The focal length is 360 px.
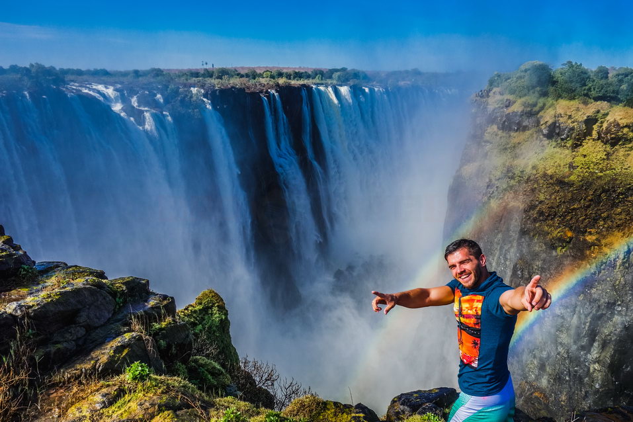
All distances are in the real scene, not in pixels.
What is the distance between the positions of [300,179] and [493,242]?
13236 mm

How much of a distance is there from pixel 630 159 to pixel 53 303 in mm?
16550

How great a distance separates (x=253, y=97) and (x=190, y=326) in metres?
17.4

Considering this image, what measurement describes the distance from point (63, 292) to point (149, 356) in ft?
4.77

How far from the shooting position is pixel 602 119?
13828 mm

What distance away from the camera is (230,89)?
21.8 m

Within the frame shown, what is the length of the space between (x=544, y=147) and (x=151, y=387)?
1678 centimetres

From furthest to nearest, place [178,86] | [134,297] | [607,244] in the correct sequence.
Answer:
[178,86]
[607,244]
[134,297]

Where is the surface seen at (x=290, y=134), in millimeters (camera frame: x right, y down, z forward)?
(-1826, -5272, 24953)

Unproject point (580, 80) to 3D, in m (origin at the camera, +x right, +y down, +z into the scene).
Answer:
(10.99, -5.44, 15.06)

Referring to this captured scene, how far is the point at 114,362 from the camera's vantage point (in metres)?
4.39

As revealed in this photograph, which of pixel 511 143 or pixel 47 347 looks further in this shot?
pixel 511 143

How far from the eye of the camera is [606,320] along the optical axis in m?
11.3

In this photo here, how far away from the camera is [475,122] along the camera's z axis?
19516 mm

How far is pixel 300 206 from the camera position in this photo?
2553 cm

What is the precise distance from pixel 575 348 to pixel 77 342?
14200mm

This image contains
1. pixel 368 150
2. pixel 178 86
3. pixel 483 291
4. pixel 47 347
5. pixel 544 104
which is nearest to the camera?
pixel 483 291

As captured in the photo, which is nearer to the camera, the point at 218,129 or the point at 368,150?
the point at 218,129

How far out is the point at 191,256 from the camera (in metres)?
20.3

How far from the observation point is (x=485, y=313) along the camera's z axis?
9.46ft

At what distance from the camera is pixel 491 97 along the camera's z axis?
61.4ft

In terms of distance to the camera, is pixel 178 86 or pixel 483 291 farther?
pixel 178 86

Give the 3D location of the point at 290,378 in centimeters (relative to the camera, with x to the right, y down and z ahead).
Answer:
(-137, 864, 1870)
